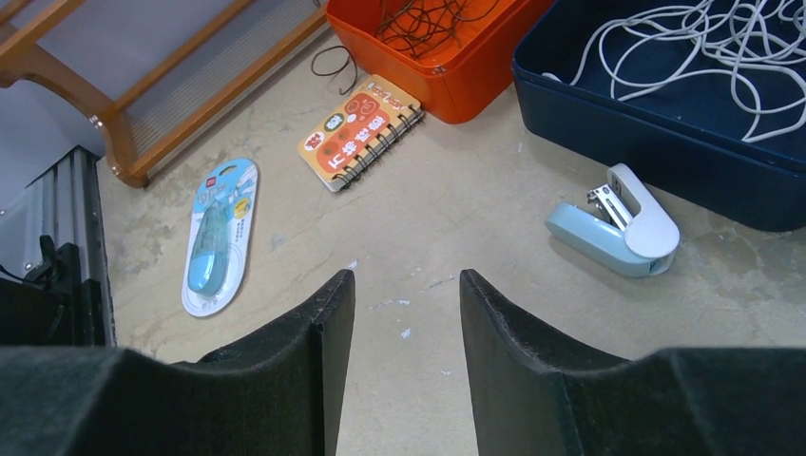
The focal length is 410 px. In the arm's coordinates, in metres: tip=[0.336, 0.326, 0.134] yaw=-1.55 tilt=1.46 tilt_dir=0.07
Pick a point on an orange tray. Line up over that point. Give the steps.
Orange tray: at (457, 78)
Going straight down, the gripper lands at: (485, 359)
Error right in the image: about 0.011 m (measured in the arm's xy plane; from this camera angle, the point appears left of the landing spot)
Error up in the image: about 0.188 m
Image right, in the arm's axes = (cos(yaw), sin(yaw)) = (cos(-1.55), sin(-1.55)) = (0.021, -1.000)
Image up, in the arm's axes = (-sin(yaw), cos(yaw)) = (1.000, 0.021)
Move = error right * image right + error up * image up = 0.011 * (0.021, -1.000) + 0.188 * (1.000, 0.021) = (0.188, -0.007) m
New position = tip + move = (0.336, 0.326) + (0.188, -0.007) = (0.524, 0.319) m
Length of the move = sqrt(0.188^2 + (-0.007)^2) = 0.188 m
Lined up before the move (within 0.02 m)? 0.188 >= 0.02, so no
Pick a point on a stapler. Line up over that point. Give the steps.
Stapler: at (630, 241)
Going straight down, the gripper lands at: (485, 359)
Error right in the image: about 0.090 m
Error up in the image: about 0.046 m
Image right, in the arm's axes = (cos(yaw), sin(yaw)) = (cos(-1.55), sin(-1.55)) = (0.021, -1.000)
Image up, in the arm's axes = (-sin(yaw), cos(yaw)) = (1.000, 0.021)
Move = error right * image right + error up * image up = 0.090 * (0.021, -1.000) + 0.046 * (1.000, 0.021) = (0.048, -0.089) m
New position = tip + move = (0.336, 0.326) + (0.048, -0.089) = (0.384, 0.237) m
Length of the move = sqrt(0.048^2 + (-0.089)^2) = 0.101 m
Lined up before the move (within 0.02 m)? 0.101 >= 0.02, so no
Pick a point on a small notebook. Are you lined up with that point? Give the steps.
Small notebook: at (378, 113)
Going straight down, the gripper lands at: (485, 359)
Error right in the image: about -0.068 m
Error up in the image: about 0.214 m
Image right, in the arm's axes = (cos(yaw), sin(yaw)) = (cos(-1.55), sin(-1.55)) = (0.021, -1.000)
Image up, in the arm's axes = (-sin(yaw), cos(yaw)) = (1.000, 0.021)
Move = error right * image right + error up * image up = -0.068 * (0.021, -1.000) + 0.214 * (1.000, 0.021) = (0.213, 0.072) m
New position = tip + move = (0.336, 0.326) + (0.213, 0.072) = (0.549, 0.398) m
Length of the move = sqrt(0.213^2 + 0.072^2) = 0.225 m
Lined up (within 0.02 m)? 0.225 >= 0.02, so no
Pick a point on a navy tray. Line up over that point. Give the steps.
Navy tray: at (670, 132)
Going straight down, the gripper lands at: (485, 359)
Error right in the image: about 0.119 m
Error up in the image: about 0.089 m
Image right, in the arm's axes = (cos(yaw), sin(yaw)) = (cos(-1.55), sin(-1.55)) = (0.021, -1.000)
Image up, in the arm's axes = (-sin(yaw), cos(yaw)) = (1.000, 0.021)
Move = error right * image right + error up * image up = 0.119 * (0.021, -1.000) + 0.089 * (1.000, 0.021) = (0.091, -0.117) m
New position = tip + move = (0.336, 0.326) + (0.091, -0.117) = (0.427, 0.209) m
Length of the move = sqrt(0.091^2 + (-0.117)^2) = 0.148 m
Lined up before the move (within 0.02 m)? 0.148 >= 0.02, so no
